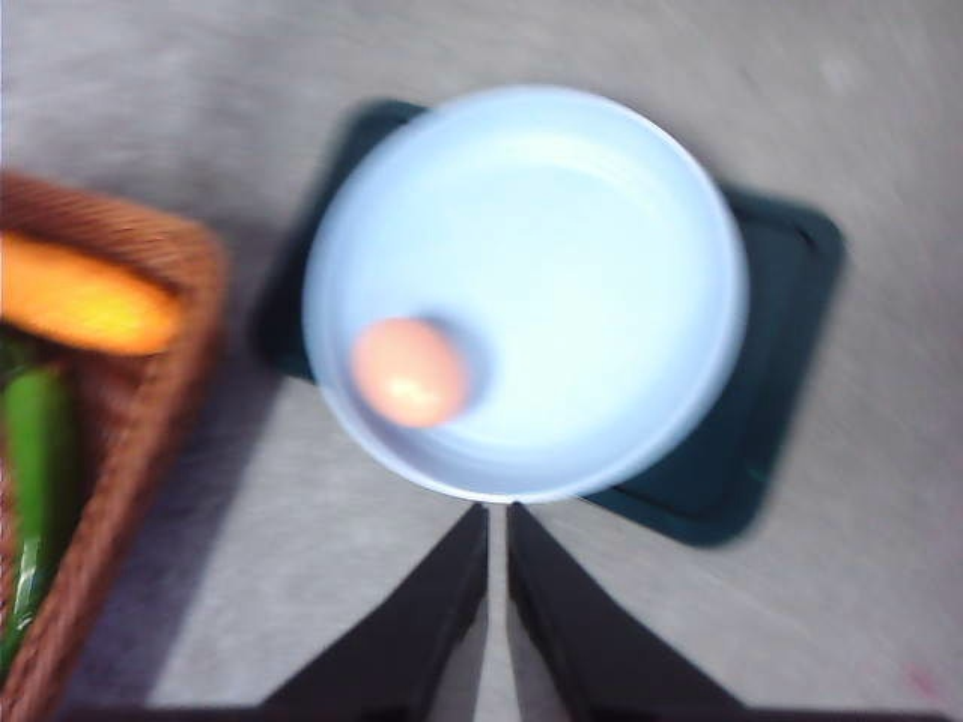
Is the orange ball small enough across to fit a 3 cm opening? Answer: no
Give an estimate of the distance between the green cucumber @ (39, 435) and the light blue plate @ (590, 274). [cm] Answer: The distance is about 27.7 cm.
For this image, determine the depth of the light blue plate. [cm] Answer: Estimated at 32.6 cm.
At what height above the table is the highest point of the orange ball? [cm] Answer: It reaches 4.6 cm.
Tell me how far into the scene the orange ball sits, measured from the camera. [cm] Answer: 29.5 cm, roughly.
